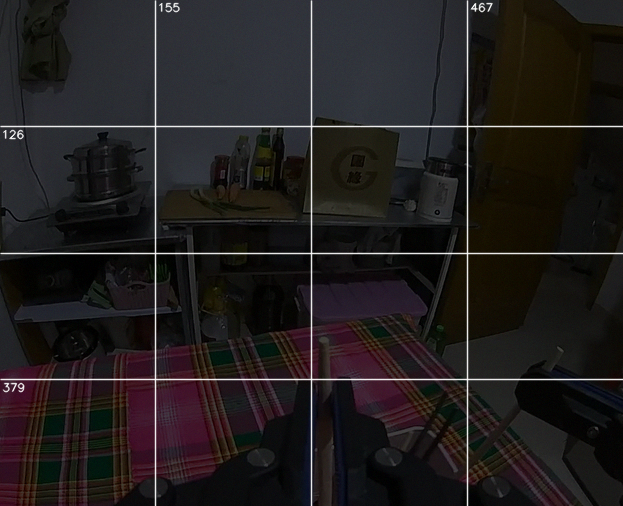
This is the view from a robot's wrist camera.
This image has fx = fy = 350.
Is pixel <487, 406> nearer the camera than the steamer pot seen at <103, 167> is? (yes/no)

yes

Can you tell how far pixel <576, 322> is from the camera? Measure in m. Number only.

2.09

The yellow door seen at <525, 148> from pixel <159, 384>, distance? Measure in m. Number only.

1.67

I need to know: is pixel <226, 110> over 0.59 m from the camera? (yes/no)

yes

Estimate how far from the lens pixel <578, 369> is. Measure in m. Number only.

1.58

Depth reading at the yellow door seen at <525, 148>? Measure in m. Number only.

1.35

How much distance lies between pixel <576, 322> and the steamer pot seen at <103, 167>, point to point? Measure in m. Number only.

3.06

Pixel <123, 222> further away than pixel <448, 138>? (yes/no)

no

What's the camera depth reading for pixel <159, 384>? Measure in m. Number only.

0.44

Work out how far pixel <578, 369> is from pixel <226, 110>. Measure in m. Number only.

2.36

